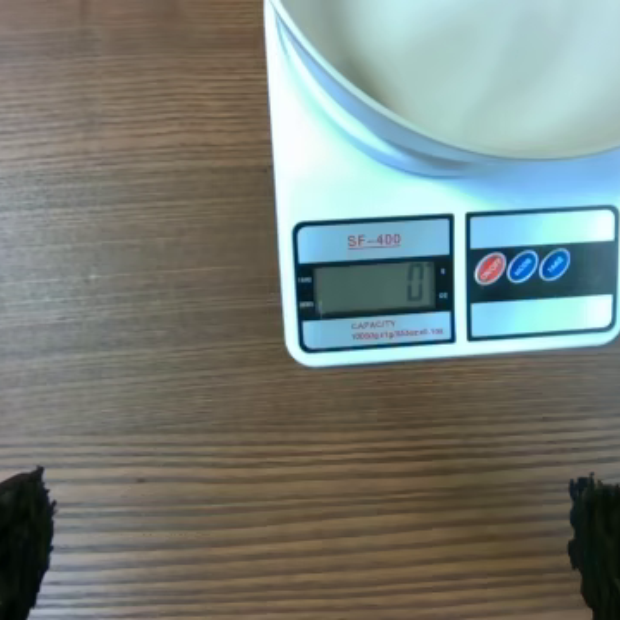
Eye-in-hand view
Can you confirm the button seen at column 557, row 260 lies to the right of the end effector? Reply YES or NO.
YES

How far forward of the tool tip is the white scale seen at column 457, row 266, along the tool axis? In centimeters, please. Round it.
Moving straight along its axis, the tool tip reaches the level of the white scale seen at column 457, row 266 after 15 cm.

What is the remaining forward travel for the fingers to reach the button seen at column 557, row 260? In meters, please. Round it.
Measured along the approach axis, the fingertips are short of the button seen at column 557, row 260 by 0.16 m.

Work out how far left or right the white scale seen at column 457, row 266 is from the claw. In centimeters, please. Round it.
The left/right gap between the gripper fingers and the white scale seen at column 457, row 266 measures 6 cm to the right.

